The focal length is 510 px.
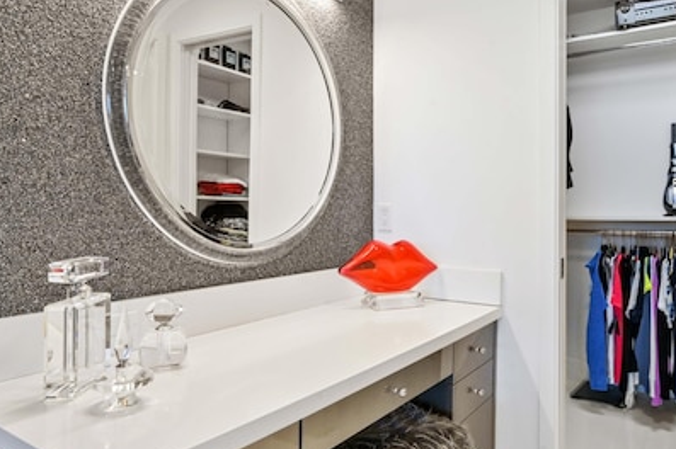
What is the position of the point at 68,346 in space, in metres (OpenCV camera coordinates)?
(-0.52, 0.24, 1.09)

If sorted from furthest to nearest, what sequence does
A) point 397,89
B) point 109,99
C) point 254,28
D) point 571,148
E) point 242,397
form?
point 571,148 → point 397,89 → point 254,28 → point 109,99 → point 242,397

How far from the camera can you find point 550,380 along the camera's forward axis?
5.91ft

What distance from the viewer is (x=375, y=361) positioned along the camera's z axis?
1.25 m

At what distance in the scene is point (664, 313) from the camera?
2.54 m

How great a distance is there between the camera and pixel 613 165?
2.98 metres

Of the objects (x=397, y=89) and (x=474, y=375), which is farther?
(x=397, y=89)

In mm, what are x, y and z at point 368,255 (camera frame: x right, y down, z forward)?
(123, 116, 1911)

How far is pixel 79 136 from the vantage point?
1347 mm

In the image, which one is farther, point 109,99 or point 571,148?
point 571,148

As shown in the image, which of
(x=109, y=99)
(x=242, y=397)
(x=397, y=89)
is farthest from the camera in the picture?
(x=397, y=89)

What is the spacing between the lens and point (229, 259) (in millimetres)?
1698

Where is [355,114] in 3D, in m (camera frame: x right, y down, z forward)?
(0.08, -0.47, 2.18)

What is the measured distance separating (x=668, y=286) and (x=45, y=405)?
2.75m

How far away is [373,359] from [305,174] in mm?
889

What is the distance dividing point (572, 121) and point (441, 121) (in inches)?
60.9

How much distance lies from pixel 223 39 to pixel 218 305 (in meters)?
0.83

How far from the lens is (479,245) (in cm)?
197

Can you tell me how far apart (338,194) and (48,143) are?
1061 mm

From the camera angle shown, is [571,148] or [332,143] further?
[571,148]

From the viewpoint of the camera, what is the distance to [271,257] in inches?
71.9

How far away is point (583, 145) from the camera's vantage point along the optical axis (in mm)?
3097

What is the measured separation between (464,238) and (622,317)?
4.31 ft
